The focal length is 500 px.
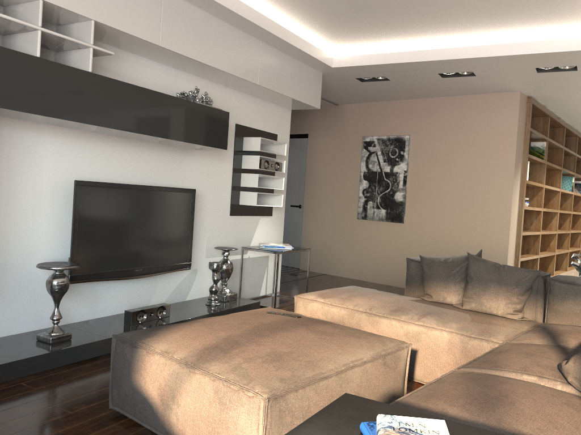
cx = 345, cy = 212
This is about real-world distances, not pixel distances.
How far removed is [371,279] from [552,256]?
2.85m

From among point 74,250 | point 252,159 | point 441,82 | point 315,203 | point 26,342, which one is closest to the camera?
point 26,342

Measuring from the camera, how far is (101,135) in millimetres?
3587

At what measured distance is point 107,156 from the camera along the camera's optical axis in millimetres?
3646

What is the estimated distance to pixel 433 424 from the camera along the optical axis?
111 cm

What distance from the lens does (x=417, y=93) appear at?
6241 mm

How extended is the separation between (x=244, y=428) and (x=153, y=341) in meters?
0.71

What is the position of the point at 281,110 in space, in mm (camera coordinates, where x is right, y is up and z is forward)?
(-712, 1139, 5543)

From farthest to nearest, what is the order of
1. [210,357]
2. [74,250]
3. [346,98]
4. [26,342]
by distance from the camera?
[346,98] > [74,250] > [26,342] > [210,357]

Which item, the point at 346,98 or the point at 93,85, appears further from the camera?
the point at 346,98

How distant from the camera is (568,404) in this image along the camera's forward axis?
173 cm

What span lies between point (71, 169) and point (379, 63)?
9.87ft

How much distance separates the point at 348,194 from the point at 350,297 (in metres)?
3.73

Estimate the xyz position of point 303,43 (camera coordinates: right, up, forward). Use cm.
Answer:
(-40, 161, 476)

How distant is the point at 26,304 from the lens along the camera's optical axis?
10.5ft

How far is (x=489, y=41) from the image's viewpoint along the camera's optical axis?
4664mm

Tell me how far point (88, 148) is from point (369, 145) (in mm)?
4071

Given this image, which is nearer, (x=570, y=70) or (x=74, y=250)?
(x=74, y=250)

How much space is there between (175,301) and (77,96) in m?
1.99

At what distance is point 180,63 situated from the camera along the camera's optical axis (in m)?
3.96

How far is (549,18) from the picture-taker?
4.06 m

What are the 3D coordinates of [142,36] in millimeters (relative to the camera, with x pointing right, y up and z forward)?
(-1377, 1195, 3384)

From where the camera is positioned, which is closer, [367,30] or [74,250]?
[74,250]
